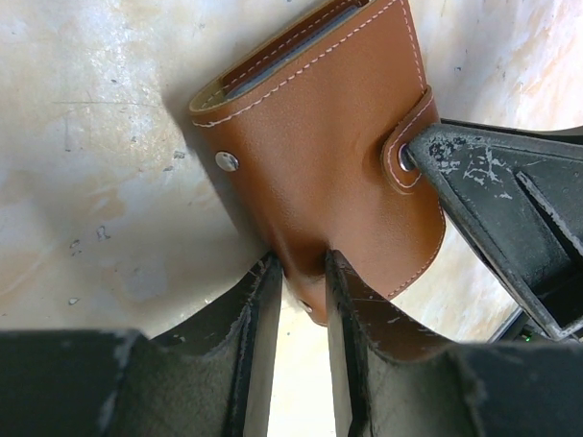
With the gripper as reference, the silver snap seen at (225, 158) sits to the left.
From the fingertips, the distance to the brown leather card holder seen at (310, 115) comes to 5 cm.
